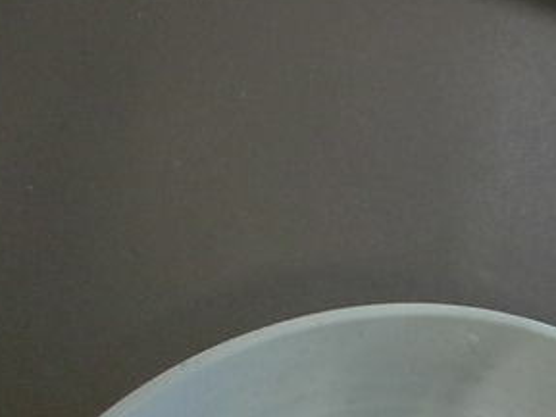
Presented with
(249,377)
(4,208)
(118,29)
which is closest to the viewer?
(249,377)

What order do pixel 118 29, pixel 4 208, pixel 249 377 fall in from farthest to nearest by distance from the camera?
pixel 118 29
pixel 4 208
pixel 249 377

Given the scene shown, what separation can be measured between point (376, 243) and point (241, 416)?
0.061 metres

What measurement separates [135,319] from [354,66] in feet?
0.297

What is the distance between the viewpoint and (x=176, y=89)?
239 millimetres

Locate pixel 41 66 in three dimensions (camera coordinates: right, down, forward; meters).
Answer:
(-0.061, -0.037, 0.239)

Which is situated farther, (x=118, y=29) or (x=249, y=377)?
(x=118, y=29)

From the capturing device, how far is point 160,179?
0.230m

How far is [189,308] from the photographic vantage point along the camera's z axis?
0.218 metres

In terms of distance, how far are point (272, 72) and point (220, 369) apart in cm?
9.2

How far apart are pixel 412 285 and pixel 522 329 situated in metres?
0.039

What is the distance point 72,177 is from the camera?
0.749 feet

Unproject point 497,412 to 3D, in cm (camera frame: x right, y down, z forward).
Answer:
(4.9, 4.6, 19.8)

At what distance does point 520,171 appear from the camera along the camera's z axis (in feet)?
0.781

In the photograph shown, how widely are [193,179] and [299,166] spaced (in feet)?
0.090

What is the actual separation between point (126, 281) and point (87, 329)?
0.014 meters

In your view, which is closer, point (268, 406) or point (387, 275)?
point (268, 406)

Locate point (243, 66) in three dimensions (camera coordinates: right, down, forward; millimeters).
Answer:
(-9, -38, 243)

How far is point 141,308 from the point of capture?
0.711ft

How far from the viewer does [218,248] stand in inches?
8.82

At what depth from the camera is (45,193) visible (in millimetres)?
226

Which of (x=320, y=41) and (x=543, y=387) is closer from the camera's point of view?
(x=543, y=387)

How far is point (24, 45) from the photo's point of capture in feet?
0.790
